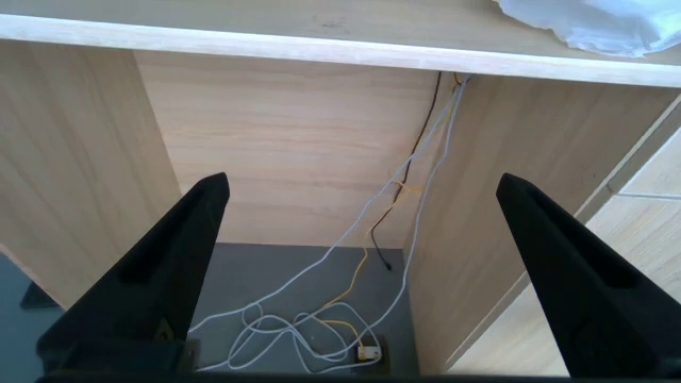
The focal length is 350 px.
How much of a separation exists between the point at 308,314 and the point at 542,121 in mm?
844

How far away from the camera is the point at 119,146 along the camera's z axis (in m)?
0.706

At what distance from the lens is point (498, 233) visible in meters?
0.638

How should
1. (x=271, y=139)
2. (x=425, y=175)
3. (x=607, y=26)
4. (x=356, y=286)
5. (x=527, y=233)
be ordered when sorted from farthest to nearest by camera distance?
(x=356, y=286) → (x=425, y=175) → (x=271, y=139) → (x=607, y=26) → (x=527, y=233)

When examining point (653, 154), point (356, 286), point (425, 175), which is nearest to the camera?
point (653, 154)

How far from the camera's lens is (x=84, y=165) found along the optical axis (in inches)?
23.96

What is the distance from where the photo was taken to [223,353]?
102.0 cm

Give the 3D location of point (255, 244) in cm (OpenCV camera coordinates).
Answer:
(-30.3, 15.1, 123.2)

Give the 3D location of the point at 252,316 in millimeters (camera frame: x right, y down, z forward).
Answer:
(-278, 356, 1088)

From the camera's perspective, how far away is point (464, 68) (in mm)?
255

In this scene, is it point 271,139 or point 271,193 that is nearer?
point 271,139

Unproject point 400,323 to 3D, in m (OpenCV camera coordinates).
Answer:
(0.178, 0.382, 1.101)

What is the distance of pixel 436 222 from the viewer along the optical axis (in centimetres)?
93.8

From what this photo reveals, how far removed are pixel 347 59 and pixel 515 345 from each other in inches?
27.95

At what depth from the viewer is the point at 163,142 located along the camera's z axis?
891 millimetres

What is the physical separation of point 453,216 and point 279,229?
58.1 centimetres

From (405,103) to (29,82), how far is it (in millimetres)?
693

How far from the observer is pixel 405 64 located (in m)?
0.250

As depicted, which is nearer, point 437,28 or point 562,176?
point 437,28

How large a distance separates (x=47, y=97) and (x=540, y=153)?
0.738m

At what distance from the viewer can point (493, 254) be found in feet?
2.140

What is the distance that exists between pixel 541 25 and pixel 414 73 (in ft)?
1.772

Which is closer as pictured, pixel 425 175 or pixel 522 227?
pixel 522 227
